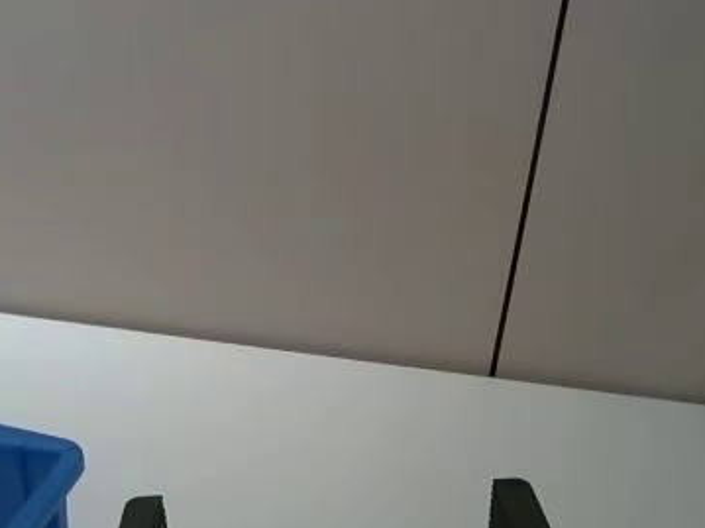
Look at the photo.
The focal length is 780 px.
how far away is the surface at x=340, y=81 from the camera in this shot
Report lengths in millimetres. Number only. 503
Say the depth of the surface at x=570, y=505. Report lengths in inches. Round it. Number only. 17
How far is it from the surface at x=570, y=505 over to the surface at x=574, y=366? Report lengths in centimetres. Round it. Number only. 15
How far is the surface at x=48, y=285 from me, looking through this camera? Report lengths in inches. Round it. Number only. 23
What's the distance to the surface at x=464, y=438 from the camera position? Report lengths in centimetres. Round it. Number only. 49
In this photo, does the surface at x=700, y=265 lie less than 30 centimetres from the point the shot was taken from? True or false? False
